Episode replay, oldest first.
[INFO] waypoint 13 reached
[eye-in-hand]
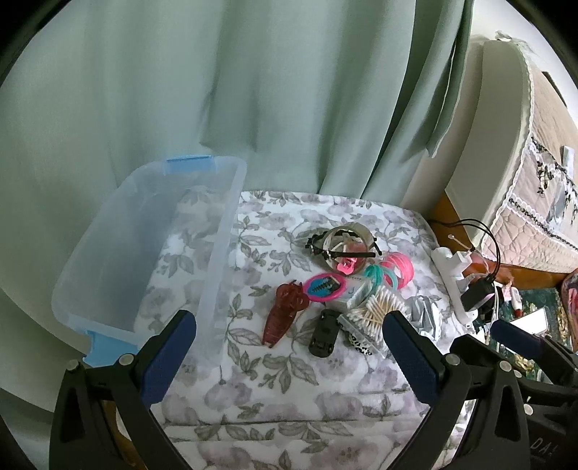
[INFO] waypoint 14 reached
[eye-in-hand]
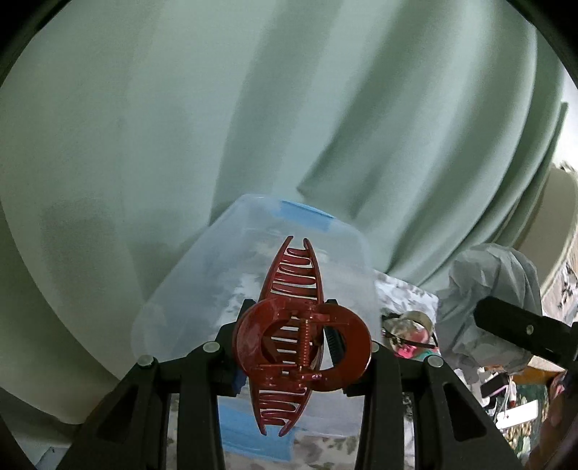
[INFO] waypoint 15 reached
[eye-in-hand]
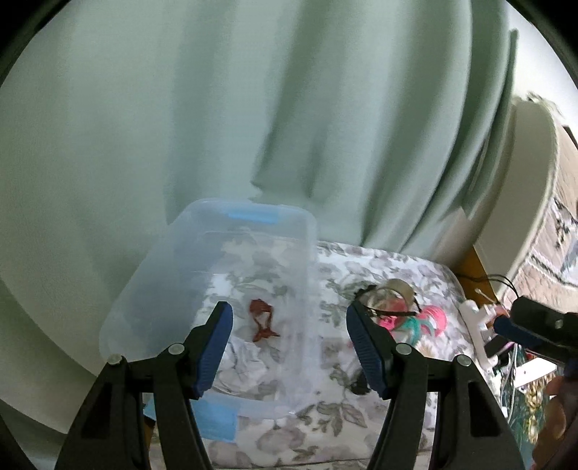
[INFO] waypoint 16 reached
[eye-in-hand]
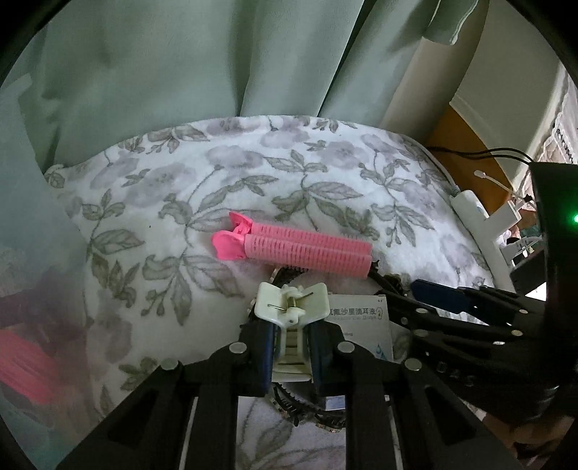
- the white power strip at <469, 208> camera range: 8.6 inches
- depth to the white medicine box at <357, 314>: 4.8 inches
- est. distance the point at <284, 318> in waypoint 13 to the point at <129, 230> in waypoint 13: 11.3 inches
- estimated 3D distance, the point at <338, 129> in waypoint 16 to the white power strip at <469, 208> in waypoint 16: 8.6 inches
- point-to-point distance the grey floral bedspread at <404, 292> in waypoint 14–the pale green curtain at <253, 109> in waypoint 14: 21.5 inches
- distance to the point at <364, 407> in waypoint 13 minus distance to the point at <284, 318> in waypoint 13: -3.6 inches
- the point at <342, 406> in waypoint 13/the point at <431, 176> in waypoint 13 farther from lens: the point at <431, 176> in waypoint 13
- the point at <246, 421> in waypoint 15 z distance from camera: 9.2 inches
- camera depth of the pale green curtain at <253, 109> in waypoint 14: 12.0 inches
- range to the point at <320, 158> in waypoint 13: 18.6 inches
